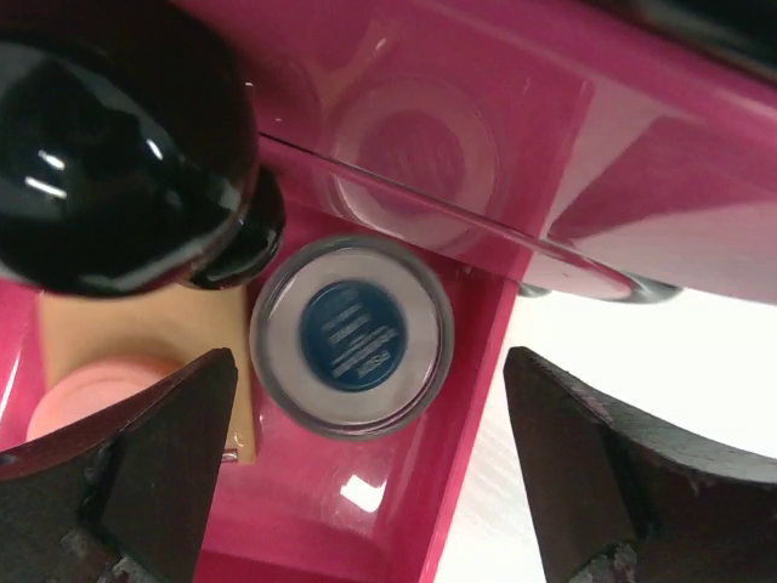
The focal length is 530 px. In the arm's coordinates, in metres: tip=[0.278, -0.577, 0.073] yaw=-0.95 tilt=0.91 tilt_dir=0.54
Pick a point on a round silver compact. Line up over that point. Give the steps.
Round silver compact: at (351, 327)
Where the gripper would land: (369, 358)
Error right in the image ≈ -0.006 m
Error up in the image ≈ 0.009 m
Image right, in the arm's axes = (cos(yaw), sin(yaw)) = (cos(-0.95), sin(-0.95)) = (0.582, -0.813)
Image up, in the arm's axes = (-sin(yaw), cos(yaw)) = (0.813, 0.582)
Move = error right × image right + error up × image up = -0.006 × (0.582, -0.813) + 0.009 × (0.813, 0.582) = (0.004, 0.010) m
Goal = tip + move = (0.278, -0.577) + (0.004, 0.010) = (0.282, -0.567) m
Length of the move = √(0.004² + 0.010²) = 0.011 m
Lined up already (within 0.02 m)? 0.011 < 0.02, so yes
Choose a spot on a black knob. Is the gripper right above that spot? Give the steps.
Black knob: at (73, 115)
Where the gripper would land: (369, 358)
Error right in the image ≈ -0.034 m
Error up in the image ≈ 0.029 m
Image right, in the arm's axes = (cos(yaw), sin(yaw)) = (cos(-0.95), sin(-0.95)) = (0.582, -0.813)
Image up, in the arm's axes = (-sin(yaw), cos(yaw)) = (0.813, 0.582)
Move = error right × image right + error up × image up = -0.034 × (0.582, -0.813) + 0.029 × (0.813, 0.582) = (0.004, 0.045) m
Goal = tip + move = (0.278, -0.577) + (0.004, 0.045) = (0.282, -0.532) m
Length of the move = √(0.004² + 0.045²) = 0.045 m
Lined up (within 0.02 m)? 0.045 ≥ 0.02, so no
